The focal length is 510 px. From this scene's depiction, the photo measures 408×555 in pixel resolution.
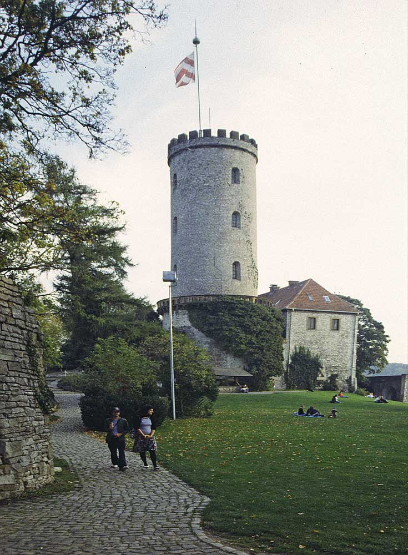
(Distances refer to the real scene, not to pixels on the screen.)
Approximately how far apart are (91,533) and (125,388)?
14.1 meters

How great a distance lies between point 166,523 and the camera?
7.69 m

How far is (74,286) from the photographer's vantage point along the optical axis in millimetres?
33781

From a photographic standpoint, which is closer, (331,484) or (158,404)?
(331,484)

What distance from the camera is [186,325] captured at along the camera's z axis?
47406mm

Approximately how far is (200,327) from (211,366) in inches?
697

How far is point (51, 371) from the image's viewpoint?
55.1m

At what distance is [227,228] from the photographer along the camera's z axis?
4888 centimetres

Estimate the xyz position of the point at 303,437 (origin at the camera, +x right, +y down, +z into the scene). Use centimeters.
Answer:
(336, 541, 1711)

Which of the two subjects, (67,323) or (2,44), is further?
(67,323)

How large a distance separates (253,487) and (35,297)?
8.43m

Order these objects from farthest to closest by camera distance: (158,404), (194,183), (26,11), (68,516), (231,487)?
(194,183)
(158,404)
(26,11)
(231,487)
(68,516)

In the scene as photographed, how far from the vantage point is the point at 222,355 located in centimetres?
4612

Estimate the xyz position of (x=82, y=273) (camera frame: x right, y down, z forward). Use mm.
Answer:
(-6579, -196, 27547)

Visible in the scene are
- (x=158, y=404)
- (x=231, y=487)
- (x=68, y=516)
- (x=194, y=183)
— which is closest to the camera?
(x=68, y=516)

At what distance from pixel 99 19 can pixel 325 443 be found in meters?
13.6

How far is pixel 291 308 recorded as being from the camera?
52438mm

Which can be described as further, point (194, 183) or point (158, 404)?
point (194, 183)

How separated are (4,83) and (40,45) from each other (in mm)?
1366

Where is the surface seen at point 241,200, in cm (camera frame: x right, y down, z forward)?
(365, -755, 4975)

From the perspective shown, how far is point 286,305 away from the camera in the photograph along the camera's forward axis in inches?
2092

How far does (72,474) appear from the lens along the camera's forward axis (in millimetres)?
11797

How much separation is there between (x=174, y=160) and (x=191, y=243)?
30.3 ft
